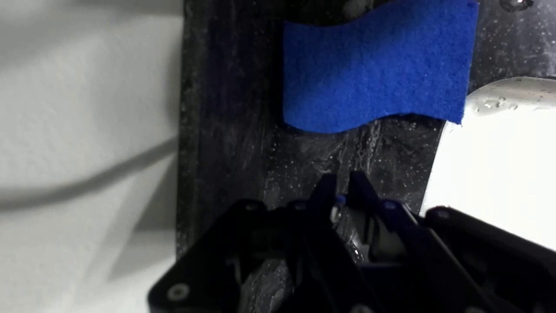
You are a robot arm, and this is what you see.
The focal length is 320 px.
Checking: how far is point [472, 188] from my camera right now? Roughly is fine. -> 35 cm.
Which lies at the greater depth: point [483, 142] or point [40, 81]? -> Point [483, 142].
Judging from the image, how far is point [306, 172] from point [40, 81]? Roughly is fine. -> 18 cm.
Check if point [87, 126] is closer to camera than point [454, 114]. -> Yes.
Estimate the true distance between point [472, 188] and point [454, 114]. Roughly is fine. -> 20 cm.
Camera-to-point [306, 172] range? Roughly is fine. -> 25 cm.
Tell me if point [392, 68] is beyond 10 cm from the camera. -> Yes.
